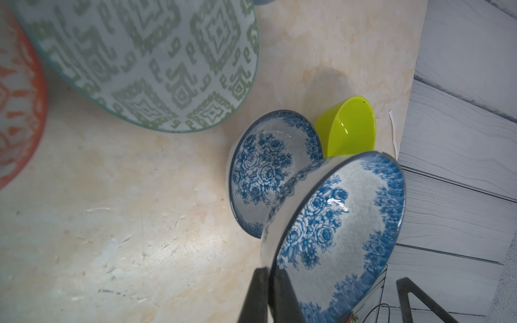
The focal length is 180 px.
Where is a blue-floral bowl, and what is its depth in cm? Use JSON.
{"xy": [279, 145], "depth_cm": 17.3}
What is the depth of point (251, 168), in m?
0.163
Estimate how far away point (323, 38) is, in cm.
24.8
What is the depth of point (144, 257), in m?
0.165
